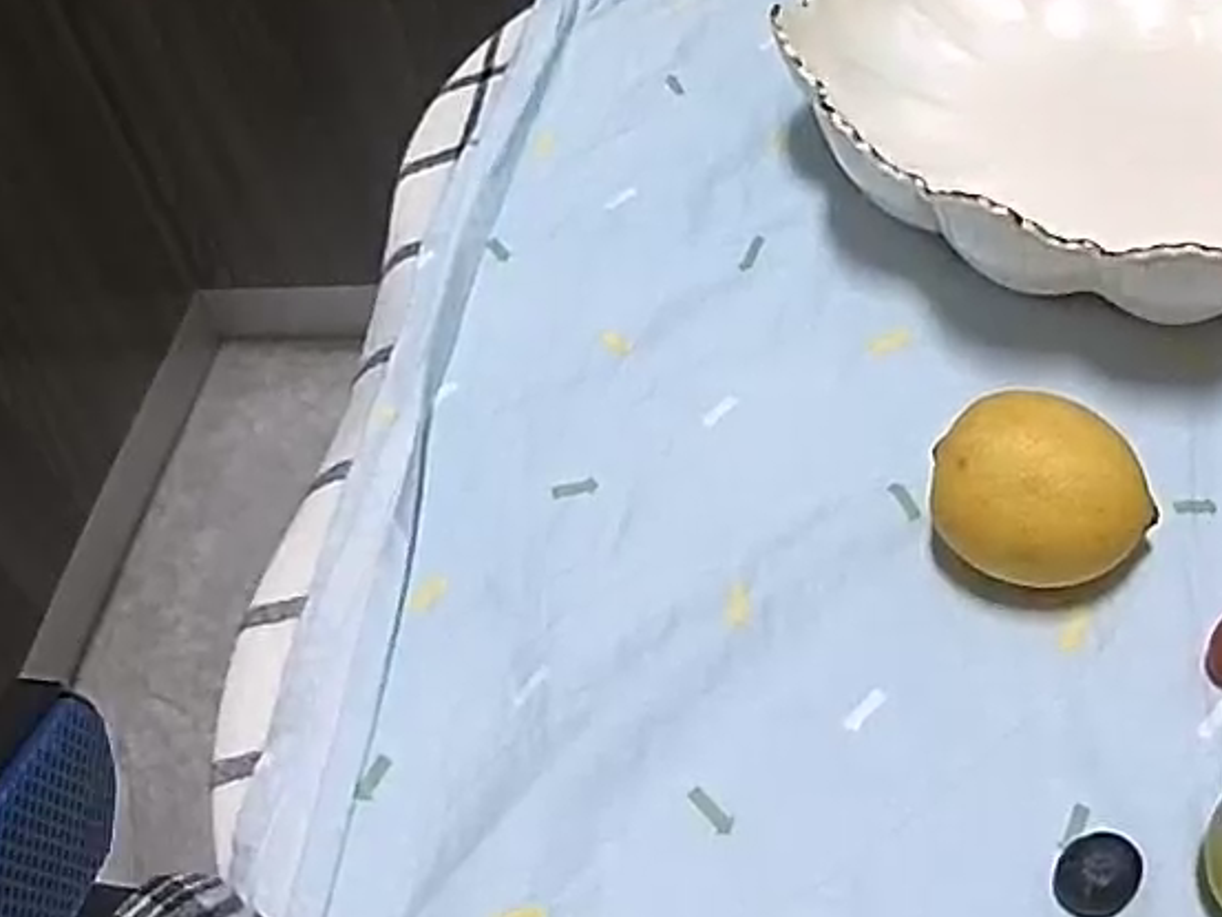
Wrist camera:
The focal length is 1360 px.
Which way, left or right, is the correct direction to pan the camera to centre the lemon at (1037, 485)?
right
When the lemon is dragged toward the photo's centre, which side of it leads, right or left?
left
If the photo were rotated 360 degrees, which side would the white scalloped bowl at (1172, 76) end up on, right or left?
right
